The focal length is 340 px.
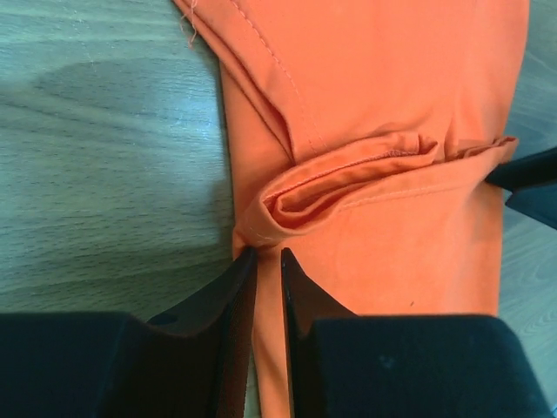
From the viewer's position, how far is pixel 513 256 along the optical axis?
31.5 centimetres

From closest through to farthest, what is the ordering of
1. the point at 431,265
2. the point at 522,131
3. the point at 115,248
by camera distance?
the point at 115,248, the point at 431,265, the point at 522,131

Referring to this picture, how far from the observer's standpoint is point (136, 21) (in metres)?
0.109

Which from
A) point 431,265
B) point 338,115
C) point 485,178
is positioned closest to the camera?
point 338,115

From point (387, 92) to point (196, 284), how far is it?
0.130 metres

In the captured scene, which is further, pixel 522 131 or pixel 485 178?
pixel 522 131

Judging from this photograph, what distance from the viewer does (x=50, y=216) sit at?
0.109 meters

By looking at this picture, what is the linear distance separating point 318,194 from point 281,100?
44 millimetres

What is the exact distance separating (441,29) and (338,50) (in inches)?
3.01

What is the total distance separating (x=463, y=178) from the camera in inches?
8.05

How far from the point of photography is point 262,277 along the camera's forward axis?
15.3cm

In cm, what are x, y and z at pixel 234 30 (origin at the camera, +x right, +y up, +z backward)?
(-1.7, 6.5, -12.1)

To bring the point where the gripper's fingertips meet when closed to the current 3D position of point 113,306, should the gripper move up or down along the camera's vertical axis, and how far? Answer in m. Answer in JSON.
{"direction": "down", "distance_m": 0.018}

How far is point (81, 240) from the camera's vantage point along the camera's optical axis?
0.379ft

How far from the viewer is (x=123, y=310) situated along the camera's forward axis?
0.129 m

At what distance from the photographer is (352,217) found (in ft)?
0.562

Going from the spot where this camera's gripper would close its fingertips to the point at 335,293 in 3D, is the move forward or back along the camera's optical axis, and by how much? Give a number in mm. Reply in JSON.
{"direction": "forward", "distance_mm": 29}

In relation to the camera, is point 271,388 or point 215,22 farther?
point 271,388

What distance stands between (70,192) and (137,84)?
42 millimetres

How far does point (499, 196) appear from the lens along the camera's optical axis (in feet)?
0.849

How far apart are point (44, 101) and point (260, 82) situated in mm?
71

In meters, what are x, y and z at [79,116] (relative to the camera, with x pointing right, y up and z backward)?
(-0.064, 0.031, -0.107)

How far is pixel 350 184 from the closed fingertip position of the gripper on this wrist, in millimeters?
51

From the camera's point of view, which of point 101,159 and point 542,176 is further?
point 542,176

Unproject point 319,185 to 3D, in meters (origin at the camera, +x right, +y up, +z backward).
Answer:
(0.017, 0.013, -0.152)

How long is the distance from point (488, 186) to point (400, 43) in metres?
0.139

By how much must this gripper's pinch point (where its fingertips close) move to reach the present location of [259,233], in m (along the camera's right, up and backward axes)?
(-0.003, 0.008, 0.012)
